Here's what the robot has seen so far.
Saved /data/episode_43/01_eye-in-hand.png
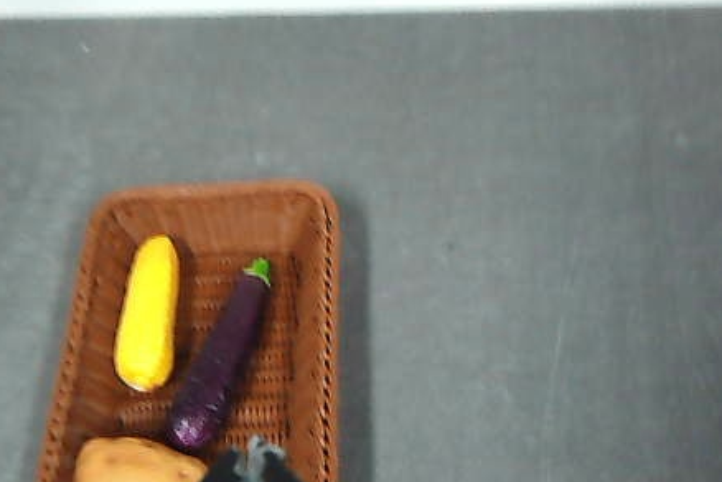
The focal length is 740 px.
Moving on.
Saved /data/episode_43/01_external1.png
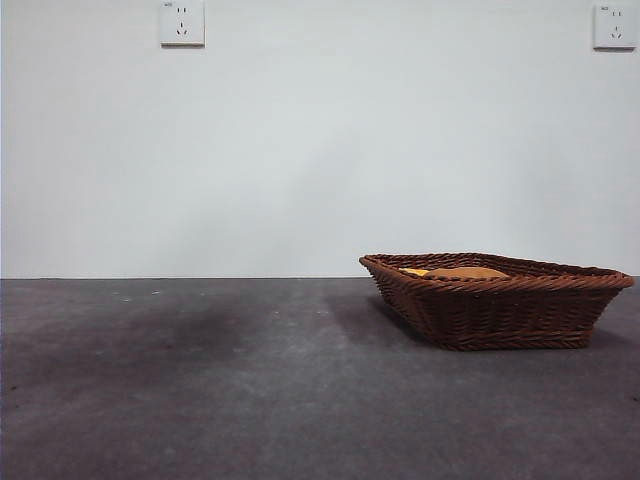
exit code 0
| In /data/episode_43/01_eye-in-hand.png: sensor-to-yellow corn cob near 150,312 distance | 21.3 inches |
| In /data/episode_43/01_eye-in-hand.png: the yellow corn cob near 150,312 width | 1.7 inches |
